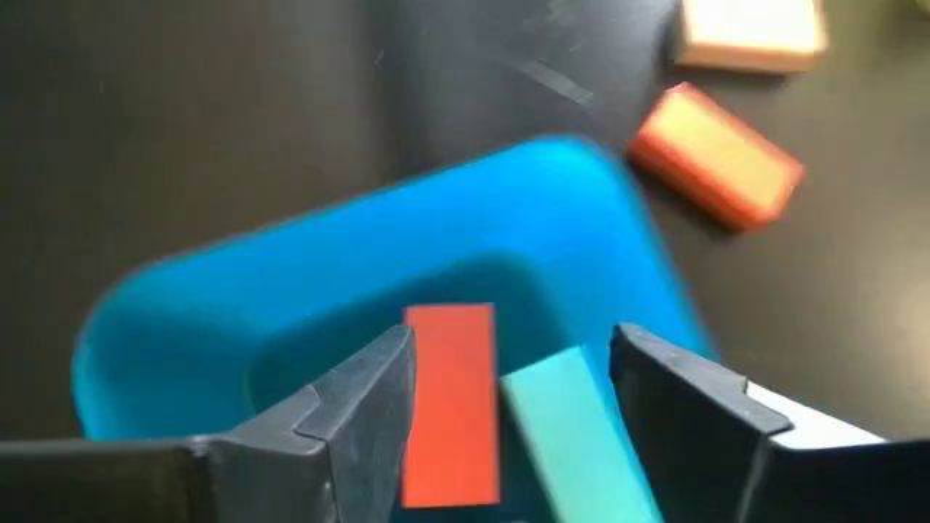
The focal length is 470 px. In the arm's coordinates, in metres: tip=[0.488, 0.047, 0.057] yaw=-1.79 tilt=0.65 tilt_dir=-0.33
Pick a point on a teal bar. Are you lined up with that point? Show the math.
Teal bar: pixel (570, 438)
Where the gripper would land if lowered vertically: (499, 355)
Offset right in the image ~ 0.023 m
Offset up in the image ~ -0.024 m
Image right, in the arm's axes = (cos(yaw), sin(yaw)) = (cos(-1.79), sin(-1.79)) = (-0.217, -0.976)
Image up, in the arm's axes = (-sin(yaw), cos(yaw)) = (0.976, -0.217)
Move = offset right * image right + offset up * image up = 0.023 * (-0.217, -0.976) + (-0.024) * (0.976, -0.217) = (-0.028, -0.017) m
Target = tip + move = (0.488, 0.047) + (-0.028, -0.017) = (0.460, 0.030) m
Distance to move = sqrt((-0.028)**2 + (-0.017)**2) = 0.033 m
Lined up (within 0.02 m)? 0.033 >= 0.02, so no
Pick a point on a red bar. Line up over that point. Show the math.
Red bar: pixel (448, 400)
Where the gripper would land if lowered vertically: (499, 355)
Offset right in the image ~ -0.015 m
Offset up in the image ~ -0.012 m
Image right, in the arm's axes = (cos(yaw), sin(yaw)) = (cos(-1.79), sin(-1.79)) = (-0.217, -0.976)
Image up, in the arm's axes = (-sin(yaw), cos(yaw)) = (0.976, -0.217)
Move = offset right * image right + offset up * image up = -0.015 * (-0.217, -0.976) + (-0.012) * (0.976, -0.217) = (-0.008, 0.017) m
Target = tip + move = (0.488, 0.047) + (-0.008, 0.017) = (0.480, 0.064) m
Distance to move = sqrt((-0.008)**2 + 0.017**2) = 0.019 m
Lined up before moving (within 0.02 m)? 0.019 < 0.02, so yes
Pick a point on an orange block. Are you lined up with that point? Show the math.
Orange block: pixel (712, 156)
Where the gripper would land if lowered vertically: (499, 355)
Offset right in the image ~ 0.083 m
Offset up in the image ~ 0.076 m
Image right, in the arm's axes = (cos(yaw), sin(yaw)) = (cos(-1.79), sin(-1.79)) = (-0.217, -0.976)
Image up, in the arm's axes = (-sin(yaw), cos(yaw)) = (0.976, -0.217)
Move = offset right * image right + offset up * image up = 0.083 * (-0.217, -0.976) + 0.076 * (0.976, -0.217) = (0.056, -0.098) m
Target = tip + move = (0.488, 0.047) + (0.056, -0.098) = (0.544, -0.051) m
Distance to move = sqrt(0.056**2 + (-0.098)**2) = 0.113 m
Lined up (within 0.02 m)? 0.113 >= 0.02, so no
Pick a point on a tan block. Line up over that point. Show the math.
Tan block: pixel (754, 34)
Where the gripper would land if lowered vertically: (499, 355)
Offset right in the image ~ 0.110 m
Offset up in the image ~ 0.135 m
Image right, in the arm's axes = (cos(yaw), sin(yaw)) = (cos(-1.79), sin(-1.79)) = (-0.217, -0.976)
Image up, in the arm's axes = (-sin(yaw), cos(yaw)) = (0.976, -0.217)
Move = offset right * image right + offset up * image up = 0.110 * (-0.217, -0.976) + 0.135 * (0.976, -0.217) = (0.108, -0.137) m
Target = tip + move = (0.488, 0.047) + (0.108, -0.137) = (0.596, -0.090) m
Distance to move = sqrt(0.108**2 + (-0.137)**2) = 0.174 m
Lined up before moving (within 0.02 m)? 0.174 >= 0.02, so no
